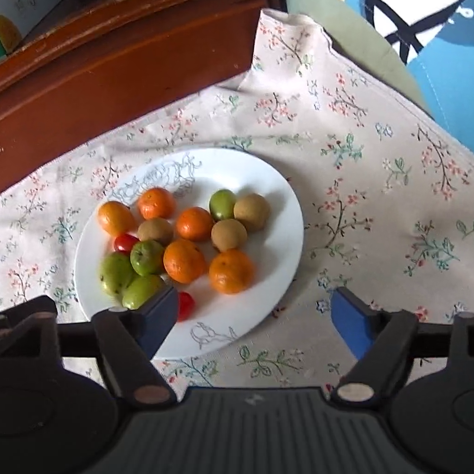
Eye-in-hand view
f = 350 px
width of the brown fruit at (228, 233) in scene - 2.6 centimeters
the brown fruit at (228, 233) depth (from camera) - 25.4 centimeters
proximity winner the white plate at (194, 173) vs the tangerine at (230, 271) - The tangerine
